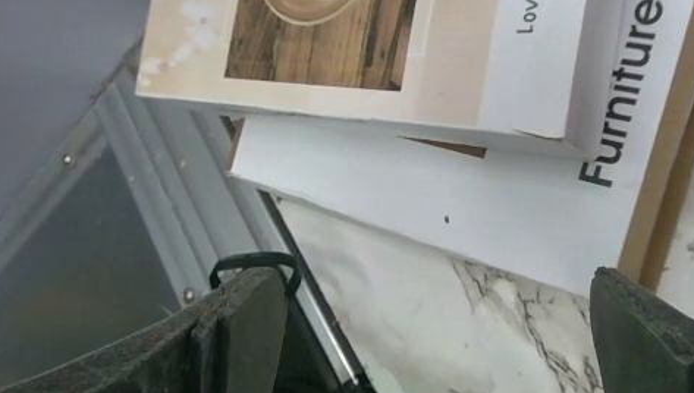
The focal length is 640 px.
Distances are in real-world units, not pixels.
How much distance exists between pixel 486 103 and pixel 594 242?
2.63 inches

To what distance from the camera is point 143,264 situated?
17.41 inches

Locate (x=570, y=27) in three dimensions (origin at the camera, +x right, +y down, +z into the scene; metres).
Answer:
(0.072, -0.055, 0.196)

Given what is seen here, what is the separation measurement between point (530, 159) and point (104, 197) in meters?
0.33

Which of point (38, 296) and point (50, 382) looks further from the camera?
point (38, 296)

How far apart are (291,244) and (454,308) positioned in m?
0.11

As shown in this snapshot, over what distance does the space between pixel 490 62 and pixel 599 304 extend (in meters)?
0.11

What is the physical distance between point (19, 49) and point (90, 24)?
0.141 ft

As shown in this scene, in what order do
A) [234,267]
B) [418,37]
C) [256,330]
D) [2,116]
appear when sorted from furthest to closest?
[2,116], [234,267], [418,37], [256,330]

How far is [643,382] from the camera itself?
98 millimetres

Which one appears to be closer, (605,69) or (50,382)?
(50,382)

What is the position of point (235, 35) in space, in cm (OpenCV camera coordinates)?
(-4.7, -7.0, 29.2)

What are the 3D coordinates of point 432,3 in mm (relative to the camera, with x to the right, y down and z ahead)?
(31, -70, 231)

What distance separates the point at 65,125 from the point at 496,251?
0.37 m

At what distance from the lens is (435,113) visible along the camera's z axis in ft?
0.74

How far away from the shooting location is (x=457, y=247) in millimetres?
261

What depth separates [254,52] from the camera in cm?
28.4

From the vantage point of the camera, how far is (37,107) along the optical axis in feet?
1.56

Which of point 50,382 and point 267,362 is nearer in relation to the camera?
point 50,382

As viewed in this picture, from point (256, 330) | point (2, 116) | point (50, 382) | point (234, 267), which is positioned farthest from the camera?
point (2, 116)

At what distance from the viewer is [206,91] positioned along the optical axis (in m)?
0.30

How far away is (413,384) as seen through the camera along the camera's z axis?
0.31 meters

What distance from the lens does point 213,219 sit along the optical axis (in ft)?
1.34
